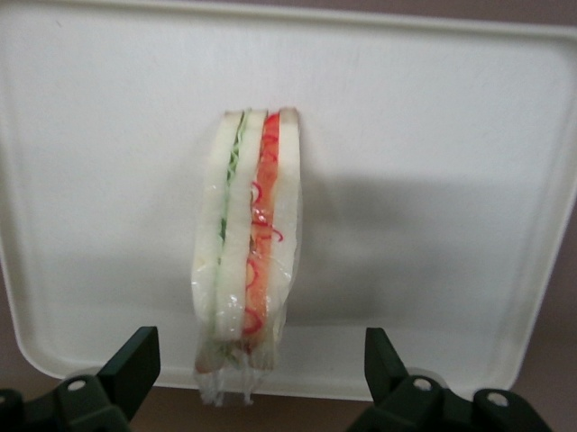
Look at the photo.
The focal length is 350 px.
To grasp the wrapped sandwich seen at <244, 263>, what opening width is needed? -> 0.049 metres wide.
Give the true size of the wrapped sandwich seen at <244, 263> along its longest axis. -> I'd say 0.173 metres.
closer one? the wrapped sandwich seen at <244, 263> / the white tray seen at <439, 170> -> The wrapped sandwich is closer.
